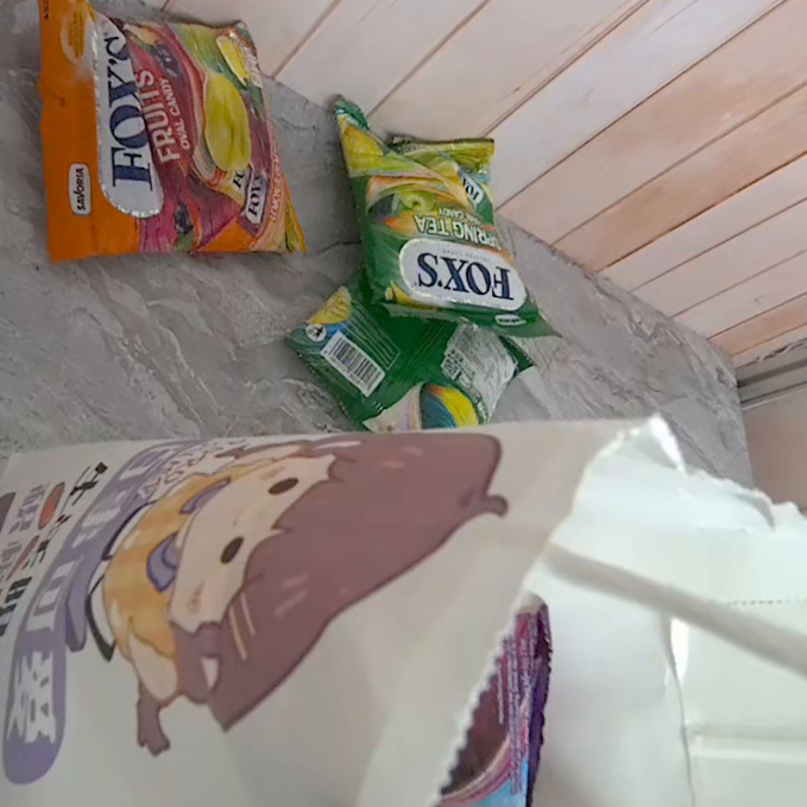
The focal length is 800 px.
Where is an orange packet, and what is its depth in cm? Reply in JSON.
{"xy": [156, 126], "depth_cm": 39.5}
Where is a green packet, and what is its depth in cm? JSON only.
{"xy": [441, 245], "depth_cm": 49.0}
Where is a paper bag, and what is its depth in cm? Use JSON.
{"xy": [17, 795], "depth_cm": 15.8}
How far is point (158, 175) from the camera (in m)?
0.391
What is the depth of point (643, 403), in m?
0.702
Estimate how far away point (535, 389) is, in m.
0.604
